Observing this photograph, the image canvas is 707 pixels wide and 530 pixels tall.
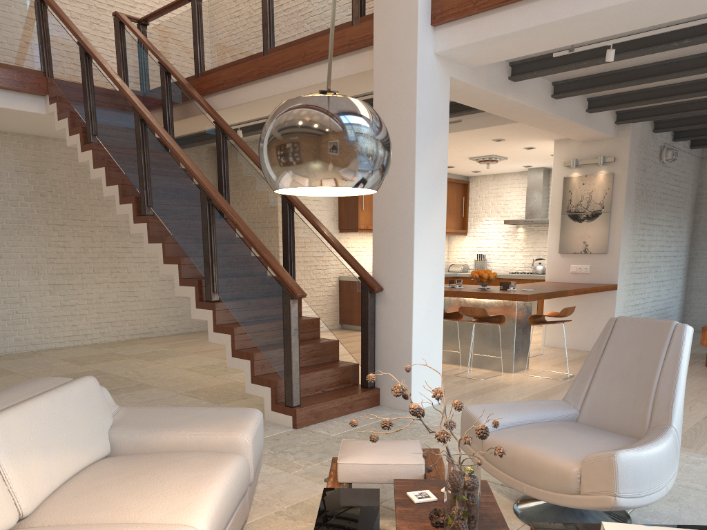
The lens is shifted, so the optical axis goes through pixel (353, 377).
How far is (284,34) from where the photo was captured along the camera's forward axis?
580cm

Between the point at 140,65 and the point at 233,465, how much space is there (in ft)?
20.5

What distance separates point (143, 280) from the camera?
370 inches

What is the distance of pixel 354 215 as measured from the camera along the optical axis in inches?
391

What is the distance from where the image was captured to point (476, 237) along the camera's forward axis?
12.2 metres

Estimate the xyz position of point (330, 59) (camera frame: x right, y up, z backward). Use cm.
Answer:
(-5, 70, -133)

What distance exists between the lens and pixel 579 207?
8018mm

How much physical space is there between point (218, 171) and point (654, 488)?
5262mm

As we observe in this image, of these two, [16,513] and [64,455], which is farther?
[64,455]

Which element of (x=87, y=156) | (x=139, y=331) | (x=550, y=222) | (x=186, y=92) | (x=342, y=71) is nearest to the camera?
(x=342, y=71)

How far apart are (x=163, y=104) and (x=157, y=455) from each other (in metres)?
5.38

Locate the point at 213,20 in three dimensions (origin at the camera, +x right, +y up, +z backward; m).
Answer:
(-1.51, 3.84, -6.48)

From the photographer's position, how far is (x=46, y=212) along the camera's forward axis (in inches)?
324

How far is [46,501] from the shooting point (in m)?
2.36

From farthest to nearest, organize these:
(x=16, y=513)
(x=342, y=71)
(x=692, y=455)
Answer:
(x=342, y=71) → (x=692, y=455) → (x=16, y=513)

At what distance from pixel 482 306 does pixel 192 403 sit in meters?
3.43

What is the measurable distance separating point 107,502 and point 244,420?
91 centimetres

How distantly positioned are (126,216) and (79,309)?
157cm

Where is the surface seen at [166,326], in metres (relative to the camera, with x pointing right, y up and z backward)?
(-3.05, 0.83, -9.80)

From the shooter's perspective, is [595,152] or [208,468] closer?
[208,468]

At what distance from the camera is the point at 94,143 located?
20.2 feet

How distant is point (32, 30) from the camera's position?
6546 millimetres

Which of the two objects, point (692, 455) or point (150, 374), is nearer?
point (692, 455)
